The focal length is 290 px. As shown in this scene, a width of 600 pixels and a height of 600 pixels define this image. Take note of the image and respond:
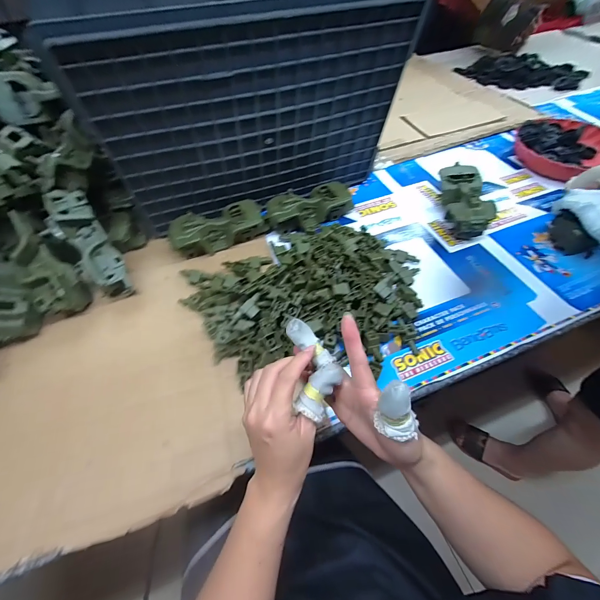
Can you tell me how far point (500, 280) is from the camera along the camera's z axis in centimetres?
52.1

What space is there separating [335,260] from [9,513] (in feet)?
1.730

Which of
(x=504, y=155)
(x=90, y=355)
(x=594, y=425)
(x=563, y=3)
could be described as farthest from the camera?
(x=563, y=3)

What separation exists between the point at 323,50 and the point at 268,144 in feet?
0.489

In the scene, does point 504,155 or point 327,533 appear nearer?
point 327,533

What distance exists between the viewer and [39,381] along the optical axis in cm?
43.4

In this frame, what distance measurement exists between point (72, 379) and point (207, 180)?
382mm

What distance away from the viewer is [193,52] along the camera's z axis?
0.355 m

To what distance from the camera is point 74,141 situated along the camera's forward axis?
50.3cm

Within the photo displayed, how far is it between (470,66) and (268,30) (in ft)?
3.472

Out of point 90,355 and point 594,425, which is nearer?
point 90,355

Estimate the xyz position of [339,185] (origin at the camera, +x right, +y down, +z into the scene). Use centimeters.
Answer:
(8.0, -23.6, 60.6)

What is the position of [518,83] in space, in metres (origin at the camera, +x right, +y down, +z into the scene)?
(0.718, -0.711, 0.967)

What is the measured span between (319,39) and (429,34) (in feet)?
3.761

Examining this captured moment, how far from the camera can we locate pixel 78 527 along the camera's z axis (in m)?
0.332

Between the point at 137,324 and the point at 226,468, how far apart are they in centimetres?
28.5

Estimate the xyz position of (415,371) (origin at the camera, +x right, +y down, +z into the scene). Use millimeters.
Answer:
(169, 104, 431)

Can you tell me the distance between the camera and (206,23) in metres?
0.338

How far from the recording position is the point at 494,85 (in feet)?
3.229

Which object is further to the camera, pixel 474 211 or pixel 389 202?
pixel 389 202

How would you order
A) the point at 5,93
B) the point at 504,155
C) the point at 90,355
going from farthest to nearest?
the point at 504,155
the point at 5,93
the point at 90,355

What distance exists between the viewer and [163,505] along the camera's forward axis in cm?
34.2

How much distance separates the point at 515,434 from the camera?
1072 mm
